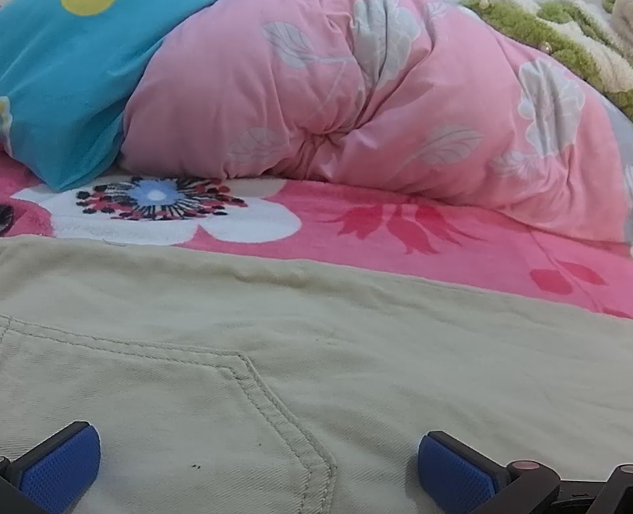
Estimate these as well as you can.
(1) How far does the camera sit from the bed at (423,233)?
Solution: 426 millimeters
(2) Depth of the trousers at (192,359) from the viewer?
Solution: 178 millimeters
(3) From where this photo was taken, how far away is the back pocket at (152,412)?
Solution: 152 millimeters
